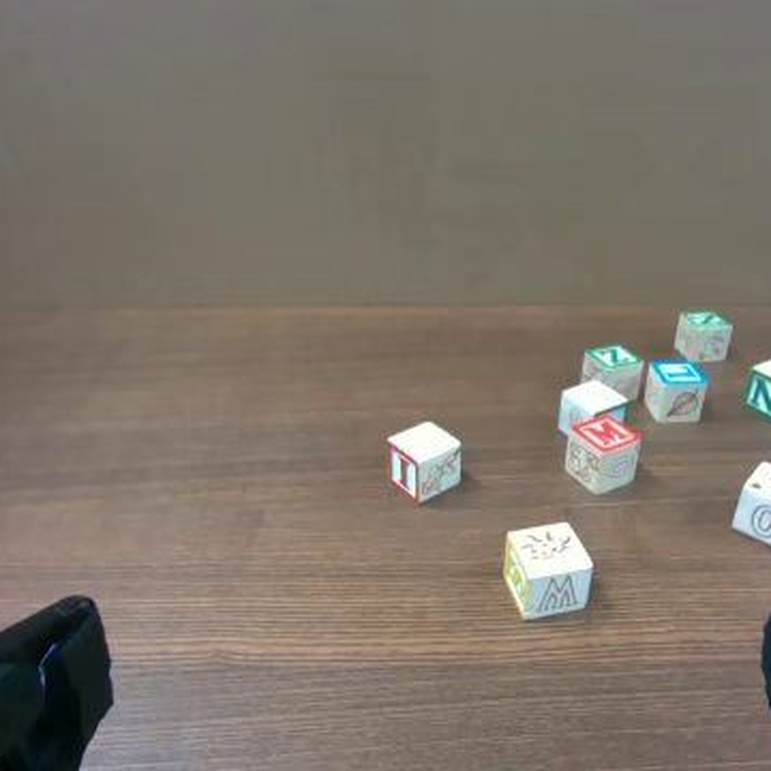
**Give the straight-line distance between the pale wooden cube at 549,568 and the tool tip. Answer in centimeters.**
About 22.1 cm straight-line.

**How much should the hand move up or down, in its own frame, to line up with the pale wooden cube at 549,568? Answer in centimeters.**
Go 13.4 cm down.

